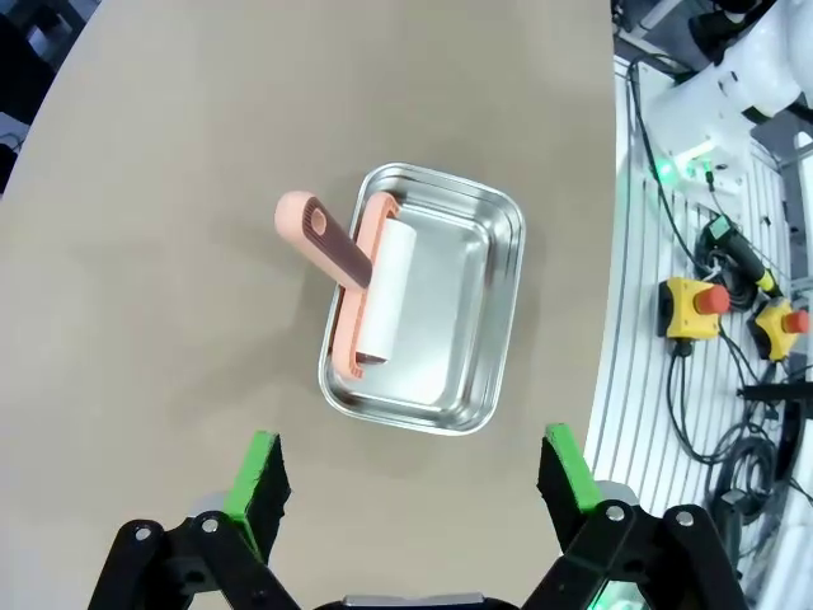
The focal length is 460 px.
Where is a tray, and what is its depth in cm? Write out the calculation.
Position in the image: (438, 384)
Opposite edges: (399, 426), (449, 176)
Span in pixels = sqrt((449 - 399)**2 + (426 - 176)**2) = 255 px
Actual span ~ 18.4 cm
Distance = focal length * actual span / span in pixels = 460 * 18.4 / 255 = 33.2 cm
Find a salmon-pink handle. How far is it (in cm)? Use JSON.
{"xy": [302, 221], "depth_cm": 20.0}
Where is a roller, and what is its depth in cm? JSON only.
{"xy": [369, 266], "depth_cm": 29.4}
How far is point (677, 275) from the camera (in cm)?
60.1
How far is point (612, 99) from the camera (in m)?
0.440
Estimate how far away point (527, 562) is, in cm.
36.1
